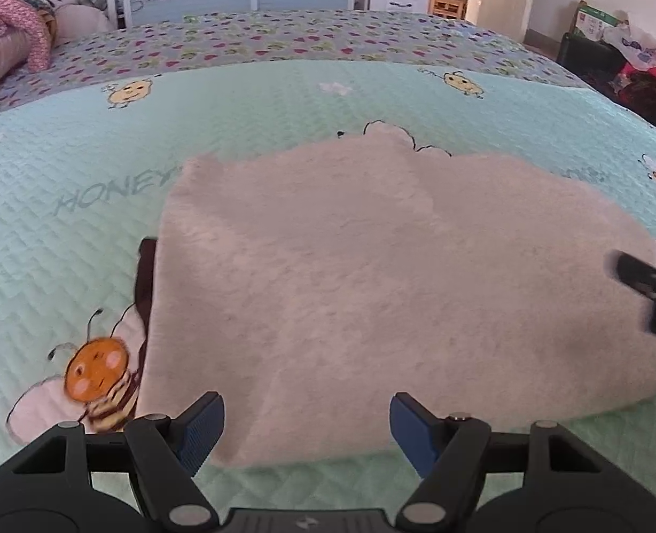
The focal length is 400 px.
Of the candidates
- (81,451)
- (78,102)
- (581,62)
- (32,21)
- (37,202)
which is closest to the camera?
(81,451)

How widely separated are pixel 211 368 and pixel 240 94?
451mm

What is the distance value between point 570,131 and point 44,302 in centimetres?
74.8

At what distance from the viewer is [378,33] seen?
35.95 inches

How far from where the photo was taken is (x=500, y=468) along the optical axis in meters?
0.08

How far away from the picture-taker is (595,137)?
56.3 centimetres

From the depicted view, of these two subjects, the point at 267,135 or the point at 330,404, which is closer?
the point at 330,404

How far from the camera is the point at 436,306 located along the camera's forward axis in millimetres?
211

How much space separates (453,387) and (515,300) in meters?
0.07

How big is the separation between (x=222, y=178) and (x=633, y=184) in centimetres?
57.1

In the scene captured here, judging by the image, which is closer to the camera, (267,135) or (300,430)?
(300,430)

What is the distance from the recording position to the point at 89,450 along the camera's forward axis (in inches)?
3.00

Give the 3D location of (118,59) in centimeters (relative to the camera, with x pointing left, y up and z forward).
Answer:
(46.8, 49.1, 73.1)

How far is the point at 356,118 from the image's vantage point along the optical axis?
47.4 cm

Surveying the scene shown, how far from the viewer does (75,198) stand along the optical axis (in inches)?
13.22

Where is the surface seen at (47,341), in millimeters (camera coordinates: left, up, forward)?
(195, -48, 223)

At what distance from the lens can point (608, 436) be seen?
0.20 metres

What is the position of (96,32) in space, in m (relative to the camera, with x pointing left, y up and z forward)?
(0.840, 0.904, 1.112)

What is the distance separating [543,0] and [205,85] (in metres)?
2.48

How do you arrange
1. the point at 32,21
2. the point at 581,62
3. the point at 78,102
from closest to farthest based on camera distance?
the point at 78,102
the point at 32,21
the point at 581,62

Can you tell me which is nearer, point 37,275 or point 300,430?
point 300,430

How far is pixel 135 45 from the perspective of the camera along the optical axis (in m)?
0.81

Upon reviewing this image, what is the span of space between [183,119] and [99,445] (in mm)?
461
